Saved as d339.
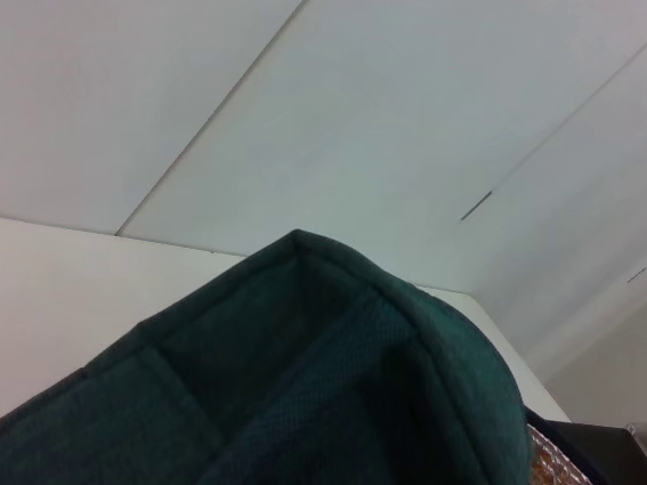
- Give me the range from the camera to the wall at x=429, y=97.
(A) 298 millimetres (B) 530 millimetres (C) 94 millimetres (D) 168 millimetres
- (B) 530 millimetres
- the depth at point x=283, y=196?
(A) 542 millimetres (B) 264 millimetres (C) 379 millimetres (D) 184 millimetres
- (A) 542 millimetres
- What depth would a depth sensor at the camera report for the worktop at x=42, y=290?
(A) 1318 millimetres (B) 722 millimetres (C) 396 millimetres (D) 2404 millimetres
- (C) 396 millimetres
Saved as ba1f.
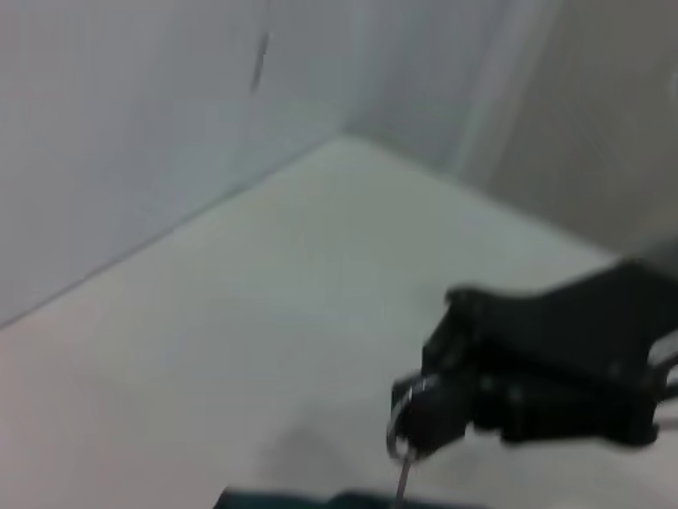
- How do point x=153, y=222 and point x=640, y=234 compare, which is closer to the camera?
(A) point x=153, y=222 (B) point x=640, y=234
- (A) point x=153, y=222
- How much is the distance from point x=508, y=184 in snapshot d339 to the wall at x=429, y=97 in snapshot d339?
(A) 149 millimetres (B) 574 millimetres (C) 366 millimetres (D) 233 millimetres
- (D) 233 millimetres
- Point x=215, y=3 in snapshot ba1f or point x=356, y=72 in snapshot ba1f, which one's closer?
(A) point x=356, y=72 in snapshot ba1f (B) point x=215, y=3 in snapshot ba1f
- (B) point x=215, y=3 in snapshot ba1f
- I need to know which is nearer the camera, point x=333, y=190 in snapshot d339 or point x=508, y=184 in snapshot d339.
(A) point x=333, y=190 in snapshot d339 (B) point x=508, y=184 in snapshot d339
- (A) point x=333, y=190 in snapshot d339
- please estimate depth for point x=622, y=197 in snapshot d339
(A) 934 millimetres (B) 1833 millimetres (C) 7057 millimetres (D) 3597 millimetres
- (A) 934 millimetres
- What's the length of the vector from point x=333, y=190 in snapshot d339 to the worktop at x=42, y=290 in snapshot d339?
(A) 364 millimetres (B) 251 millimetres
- (B) 251 millimetres
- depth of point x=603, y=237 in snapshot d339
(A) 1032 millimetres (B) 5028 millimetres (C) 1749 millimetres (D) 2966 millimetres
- (A) 1032 millimetres
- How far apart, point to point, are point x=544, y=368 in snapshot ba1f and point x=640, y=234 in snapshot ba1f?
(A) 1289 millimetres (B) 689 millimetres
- (A) 1289 millimetres
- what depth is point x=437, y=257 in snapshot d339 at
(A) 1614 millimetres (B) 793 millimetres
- (B) 793 millimetres
